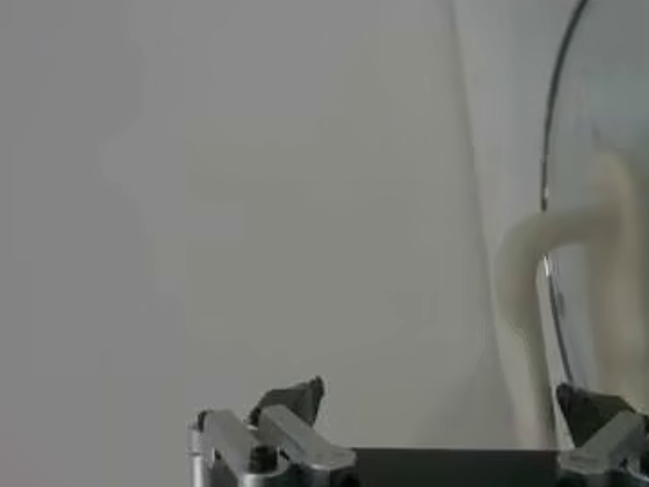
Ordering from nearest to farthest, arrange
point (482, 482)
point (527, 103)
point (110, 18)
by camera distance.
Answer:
point (482, 482) < point (527, 103) < point (110, 18)

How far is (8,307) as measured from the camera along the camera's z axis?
566 millimetres

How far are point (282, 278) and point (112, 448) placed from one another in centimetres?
23.6

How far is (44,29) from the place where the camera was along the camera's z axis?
0.50 meters

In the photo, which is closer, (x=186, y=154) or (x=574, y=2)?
(x=574, y=2)

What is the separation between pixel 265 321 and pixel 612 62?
40.3 centimetres

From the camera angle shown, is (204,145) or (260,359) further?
(260,359)

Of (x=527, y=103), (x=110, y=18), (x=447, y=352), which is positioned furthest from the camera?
(x=447, y=352)

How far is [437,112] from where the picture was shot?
502 millimetres

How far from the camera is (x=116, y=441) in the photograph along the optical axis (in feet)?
1.96

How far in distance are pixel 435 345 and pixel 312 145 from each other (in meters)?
0.22

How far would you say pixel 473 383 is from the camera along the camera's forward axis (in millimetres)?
565

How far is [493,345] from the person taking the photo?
0.55 meters

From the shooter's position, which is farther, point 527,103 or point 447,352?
point 447,352

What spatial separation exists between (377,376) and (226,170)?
0.771 feet

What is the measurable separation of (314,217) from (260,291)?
8.4cm

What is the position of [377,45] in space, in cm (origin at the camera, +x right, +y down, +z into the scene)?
(4.5, -16.3, 49.1)

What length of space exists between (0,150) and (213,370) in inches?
10.04

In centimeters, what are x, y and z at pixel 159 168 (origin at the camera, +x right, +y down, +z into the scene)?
(-13.6, -6.3, 52.6)

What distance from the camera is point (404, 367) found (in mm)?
563

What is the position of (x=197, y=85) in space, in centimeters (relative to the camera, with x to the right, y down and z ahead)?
(-10.1, -12.9, 50.8)

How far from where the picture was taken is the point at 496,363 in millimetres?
559

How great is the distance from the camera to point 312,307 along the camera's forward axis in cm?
55.2
